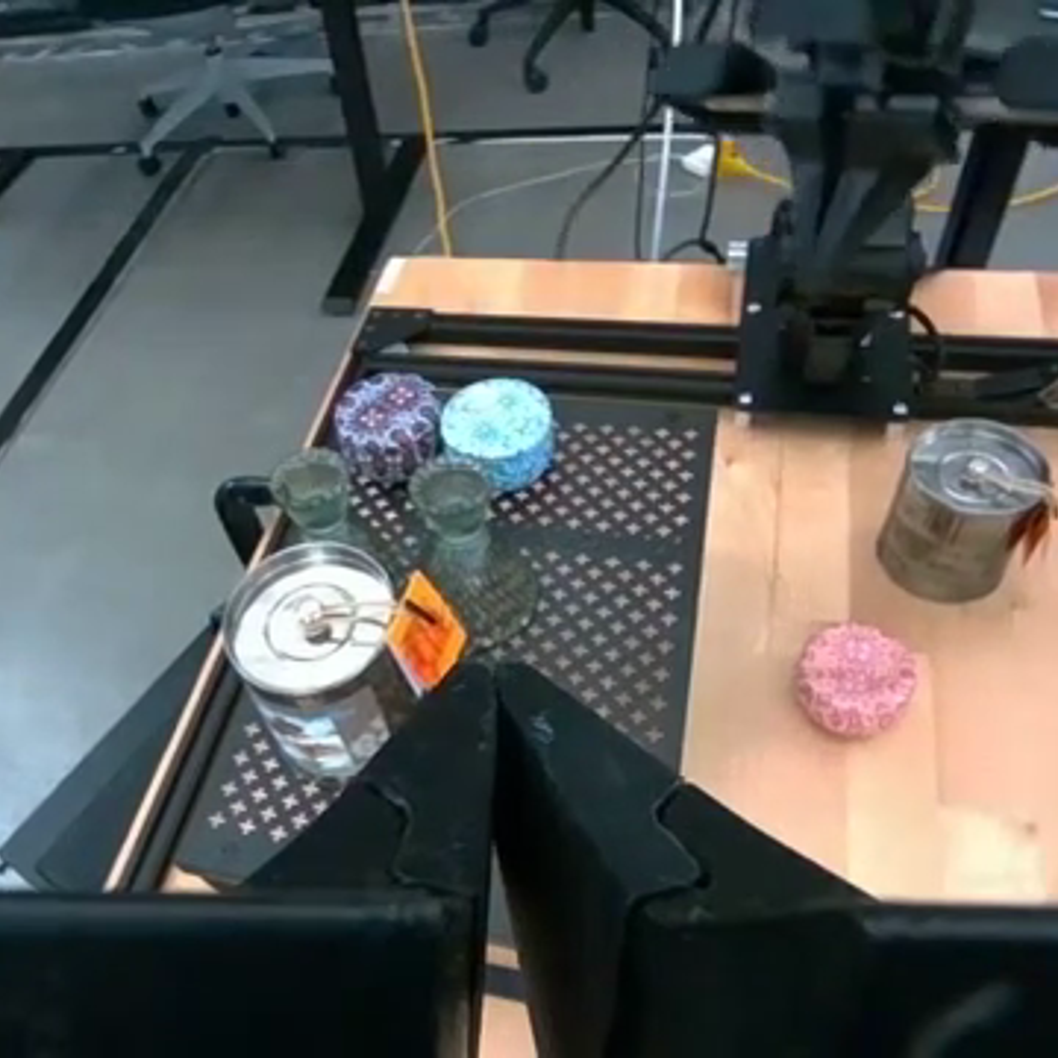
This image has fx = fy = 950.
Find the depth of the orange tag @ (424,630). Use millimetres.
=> 408 millimetres.
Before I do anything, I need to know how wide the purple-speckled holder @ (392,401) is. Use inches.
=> 2.3 inches.
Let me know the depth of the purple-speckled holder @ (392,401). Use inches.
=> 21.7 inches.
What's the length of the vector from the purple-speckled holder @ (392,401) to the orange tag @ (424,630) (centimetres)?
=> 18.7 centimetres.
